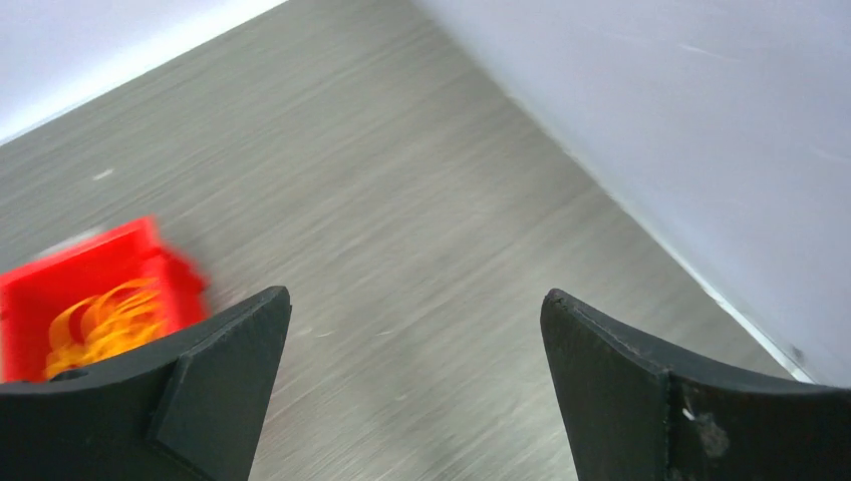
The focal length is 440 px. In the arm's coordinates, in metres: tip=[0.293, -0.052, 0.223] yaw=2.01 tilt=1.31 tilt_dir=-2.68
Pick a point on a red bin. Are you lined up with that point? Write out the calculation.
Red bin: at (125, 255)
Going straight down, the gripper lands at: (437, 381)
Gap right in the picture ≈ -0.244 m
Gap up in the picture ≈ 0.092 m
Picture right, in the arm's axes = (cos(yaw), sin(yaw)) = (cos(2.01), sin(2.01)) = (-0.425, 0.905)
Picture up, in the arm's axes = (-sin(yaw), cos(yaw)) = (-0.905, -0.425)
Move = gap right × picture right + gap up × picture up = -0.244 × (-0.425, 0.905) + 0.092 × (-0.905, -0.425) = (0.020, -0.260) m
Goal = tip + move = (0.293, -0.052) + (0.020, -0.260) = (0.313, -0.312) m
Length of the move = √(0.020² + (-0.260)²) = 0.261 m
Lined up (within 0.02 m)? 0.261 ≥ 0.02, so no
